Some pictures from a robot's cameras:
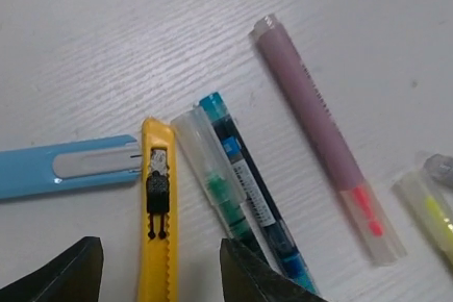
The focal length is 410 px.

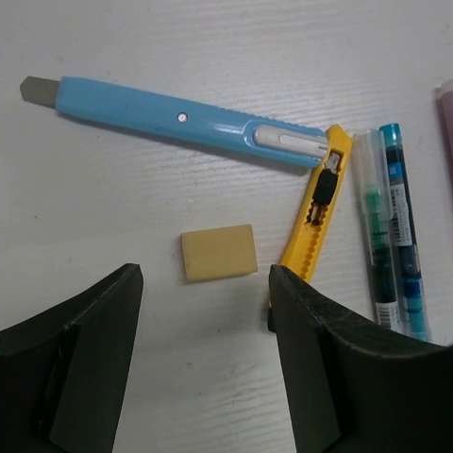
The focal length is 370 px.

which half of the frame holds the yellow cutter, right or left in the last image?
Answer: right
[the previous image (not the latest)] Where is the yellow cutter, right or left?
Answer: left
